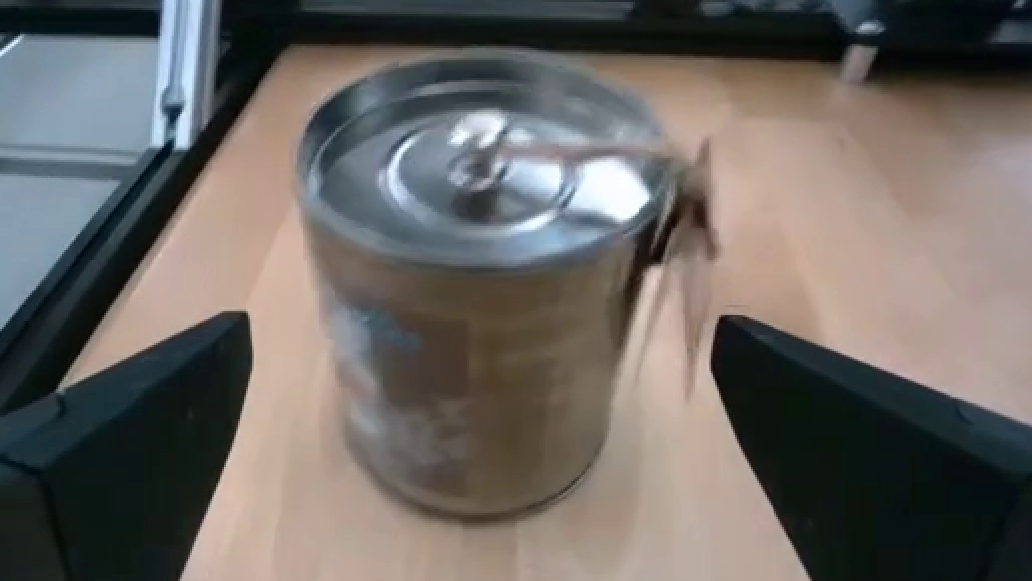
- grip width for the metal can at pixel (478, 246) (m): 0.06
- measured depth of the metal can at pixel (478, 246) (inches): 4
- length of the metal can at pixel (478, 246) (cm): 11
